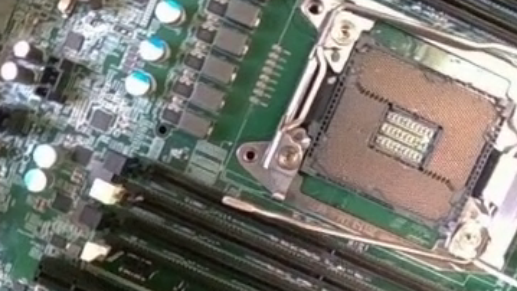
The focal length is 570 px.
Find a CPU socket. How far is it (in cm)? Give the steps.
Position in the image: (441, 131)
Edge pixels: (366, 234), (444, 31)
Size in pixels = √((444 - 366)² + (234 - 31)²) = 217 px
Actual size ≈ 7.5 cm
Distance = focal length · actual size / size in pixels = 570 · 7.5 / 217 = 19.7 cm
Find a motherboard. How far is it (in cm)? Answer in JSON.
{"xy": [329, 94], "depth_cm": 19.9}
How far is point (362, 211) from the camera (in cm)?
20.3
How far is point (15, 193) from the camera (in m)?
0.21
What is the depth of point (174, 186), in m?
0.20
